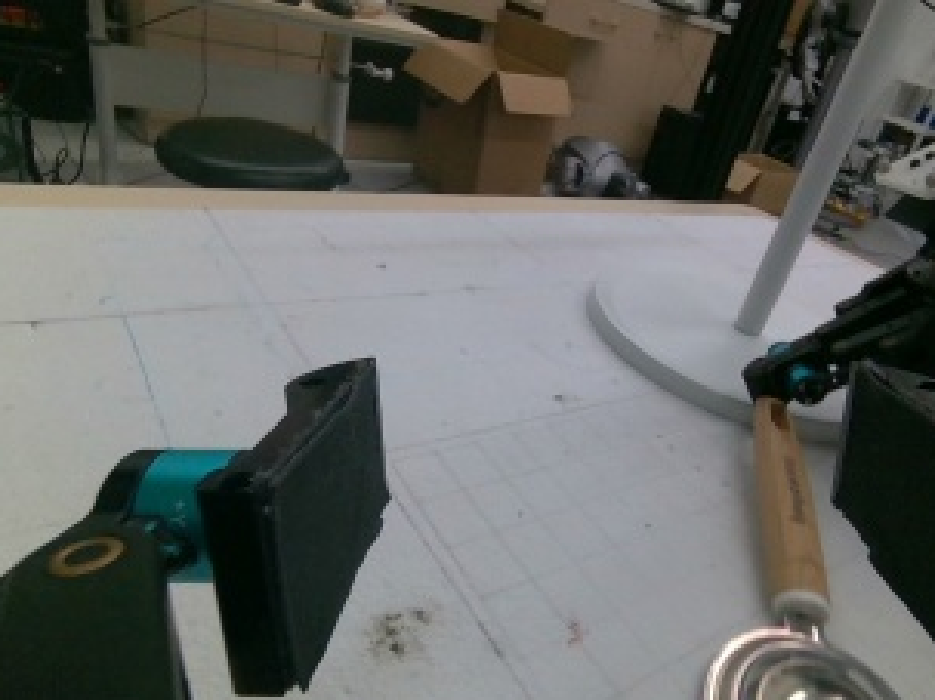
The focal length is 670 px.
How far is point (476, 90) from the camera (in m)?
2.261
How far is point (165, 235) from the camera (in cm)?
38.3
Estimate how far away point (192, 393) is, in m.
0.273
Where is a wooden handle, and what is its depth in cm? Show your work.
Position in the image: (794, 547)
Edge pixels: (763, 514), (812, 509)
Span in pixels = sqrt((812 - 763)^2 + (514 - 509)^2) = 49 px
Real span ≈ 1.9 cm
Depth = focal length * real span / span in pixels = 670 * 1.9 / 49 = 26.0 cm
